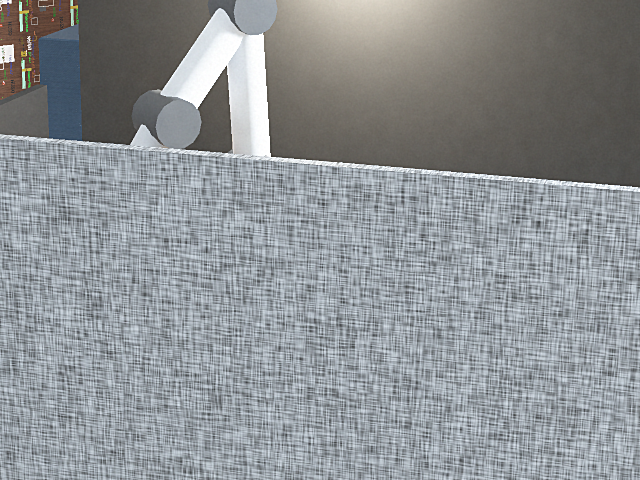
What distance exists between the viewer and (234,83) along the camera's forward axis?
232.3 cm

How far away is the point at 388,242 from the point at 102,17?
1.329 meters

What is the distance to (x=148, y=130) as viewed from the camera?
224.5cm

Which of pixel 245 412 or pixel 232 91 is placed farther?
pixel 232 91

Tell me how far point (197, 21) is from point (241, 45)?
0.674 meters

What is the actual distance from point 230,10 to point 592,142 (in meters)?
0.855

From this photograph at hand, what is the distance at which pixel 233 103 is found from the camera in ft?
7.669

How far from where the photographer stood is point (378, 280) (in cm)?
187.4

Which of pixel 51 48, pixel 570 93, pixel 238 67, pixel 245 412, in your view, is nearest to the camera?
pixel 245 412

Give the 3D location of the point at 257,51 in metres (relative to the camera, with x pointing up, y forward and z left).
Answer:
(0.287, 2.307, 0.095)

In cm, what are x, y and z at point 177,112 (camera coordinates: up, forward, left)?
(18.8, 223.1, 21.0)

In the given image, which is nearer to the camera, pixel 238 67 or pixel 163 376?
pixel 163 376

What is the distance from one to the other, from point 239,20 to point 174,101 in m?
0.160

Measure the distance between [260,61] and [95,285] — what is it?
513mm

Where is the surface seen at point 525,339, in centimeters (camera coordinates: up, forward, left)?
(-12.1, 184.4, -25.0)

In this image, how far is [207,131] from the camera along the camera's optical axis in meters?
3.007

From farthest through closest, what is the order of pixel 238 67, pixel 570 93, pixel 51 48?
pixel 51 48 → pixel 570 93 → pixel 238 67

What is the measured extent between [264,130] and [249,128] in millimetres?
26

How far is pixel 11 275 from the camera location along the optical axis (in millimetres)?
2013

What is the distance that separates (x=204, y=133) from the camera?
9.876ft

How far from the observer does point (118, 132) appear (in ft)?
10.040

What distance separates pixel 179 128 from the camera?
2.240 meters
